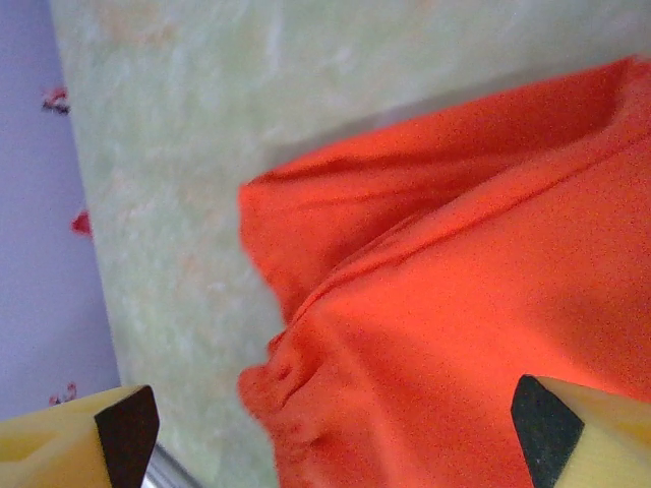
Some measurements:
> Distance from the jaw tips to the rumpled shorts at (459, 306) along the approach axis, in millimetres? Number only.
70
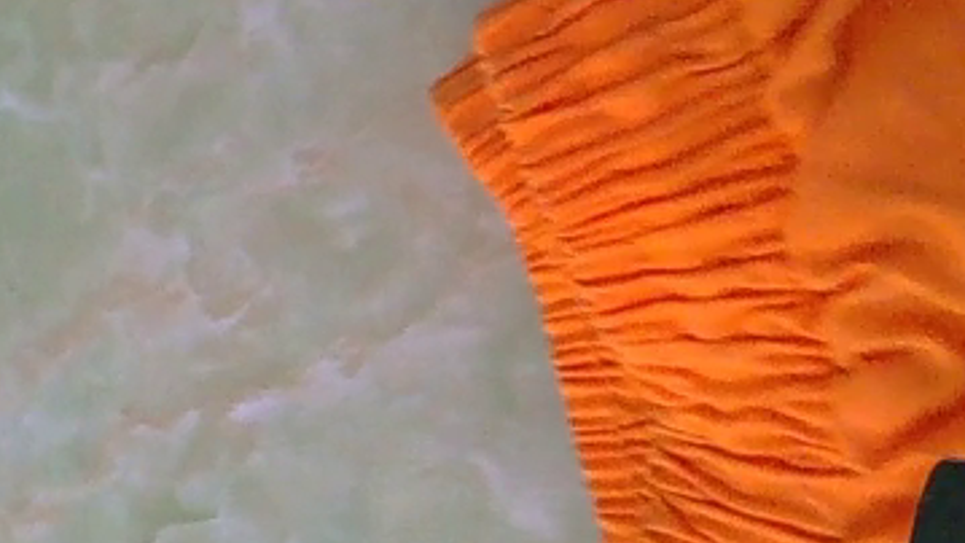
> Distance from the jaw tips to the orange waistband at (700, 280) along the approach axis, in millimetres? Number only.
77
